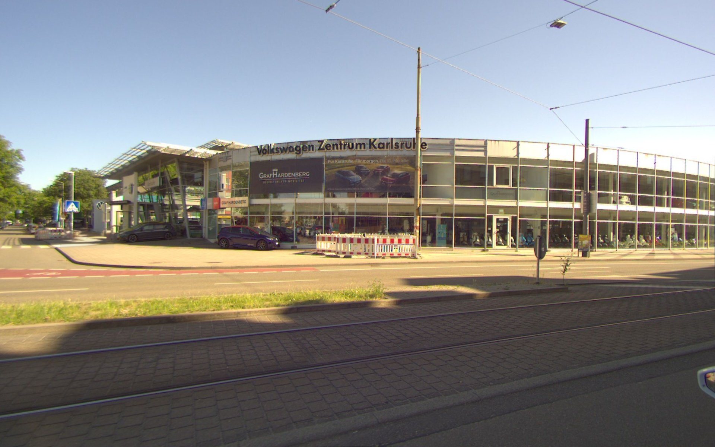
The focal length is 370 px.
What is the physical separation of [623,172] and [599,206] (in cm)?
566

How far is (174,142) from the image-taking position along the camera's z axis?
2963cm

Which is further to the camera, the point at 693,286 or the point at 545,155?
the point at 545,155

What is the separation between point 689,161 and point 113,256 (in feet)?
136

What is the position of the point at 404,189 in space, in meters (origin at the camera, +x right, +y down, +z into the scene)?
(2.89, -2.33, 24.07)

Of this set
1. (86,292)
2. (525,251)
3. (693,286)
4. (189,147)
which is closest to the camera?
(86,292)

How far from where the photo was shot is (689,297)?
7.82 meters

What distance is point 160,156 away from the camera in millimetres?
32462

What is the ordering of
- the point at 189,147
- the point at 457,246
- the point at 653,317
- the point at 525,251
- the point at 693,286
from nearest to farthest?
the point at 653,317 → the point at 693,286 → the point at 525,251 → the point at 457,246 → the point at 189,147

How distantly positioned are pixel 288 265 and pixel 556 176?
29.2 m

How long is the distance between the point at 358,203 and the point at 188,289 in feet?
59.8

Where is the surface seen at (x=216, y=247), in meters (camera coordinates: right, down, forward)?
(-8.88, 1.26, 22.61)

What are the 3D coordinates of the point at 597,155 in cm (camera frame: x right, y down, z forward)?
(1697, -484, 2619)

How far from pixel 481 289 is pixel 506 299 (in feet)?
3.04

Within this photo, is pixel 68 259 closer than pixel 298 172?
Yes

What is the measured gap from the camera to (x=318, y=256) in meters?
17.5

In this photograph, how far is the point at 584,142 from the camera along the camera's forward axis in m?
21.7

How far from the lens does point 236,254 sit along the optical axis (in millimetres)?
17990

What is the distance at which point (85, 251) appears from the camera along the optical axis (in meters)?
18.9

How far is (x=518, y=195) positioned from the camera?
24796 millimetres

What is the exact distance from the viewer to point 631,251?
22.9 metres

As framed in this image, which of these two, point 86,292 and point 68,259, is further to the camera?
point 68,259

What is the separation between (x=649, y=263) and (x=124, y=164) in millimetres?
43617
